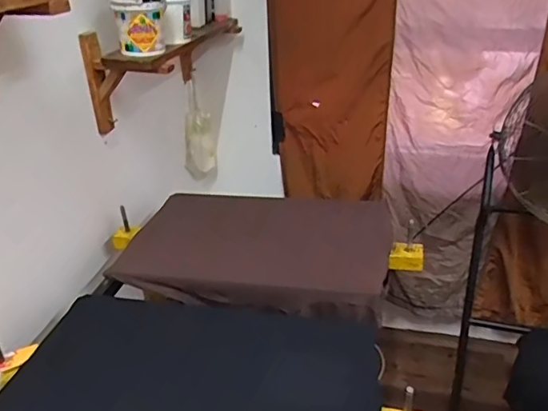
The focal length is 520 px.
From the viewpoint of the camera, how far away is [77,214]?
128.1cm

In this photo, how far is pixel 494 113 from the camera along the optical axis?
5.483 feet

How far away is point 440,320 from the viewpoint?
204.5cm

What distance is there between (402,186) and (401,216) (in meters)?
0.12

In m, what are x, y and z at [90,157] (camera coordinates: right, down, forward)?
(-0.482, -0.125, 1.355)

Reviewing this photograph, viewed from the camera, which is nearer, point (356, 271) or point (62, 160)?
point (62, 160)

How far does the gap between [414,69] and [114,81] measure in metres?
0.89

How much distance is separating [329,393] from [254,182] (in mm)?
1138

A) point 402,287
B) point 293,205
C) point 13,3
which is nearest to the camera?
point 13,3

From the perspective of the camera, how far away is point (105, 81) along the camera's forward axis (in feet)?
4.22

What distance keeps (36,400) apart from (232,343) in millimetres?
331

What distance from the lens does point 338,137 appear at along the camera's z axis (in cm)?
176.3

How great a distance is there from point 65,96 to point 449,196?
4.120ft

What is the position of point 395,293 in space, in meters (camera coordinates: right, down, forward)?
(0.462, 0.336, 1.959)

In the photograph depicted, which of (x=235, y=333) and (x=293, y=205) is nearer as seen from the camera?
(x=235, y=333)

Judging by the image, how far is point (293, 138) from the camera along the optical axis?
184.7 centimetres

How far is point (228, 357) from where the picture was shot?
899 mm

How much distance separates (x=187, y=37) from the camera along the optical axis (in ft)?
4.40

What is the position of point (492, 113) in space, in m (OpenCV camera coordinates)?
(0.708, -0.297, 1.671)

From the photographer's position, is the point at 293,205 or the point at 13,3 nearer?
the point at 13,3

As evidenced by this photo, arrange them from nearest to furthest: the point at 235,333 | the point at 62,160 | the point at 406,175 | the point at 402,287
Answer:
the point at 235,333 < the point at 62,160 < the point at 406,175 < the point at 402,287

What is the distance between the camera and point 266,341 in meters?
0.96

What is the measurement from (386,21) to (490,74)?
578 mm
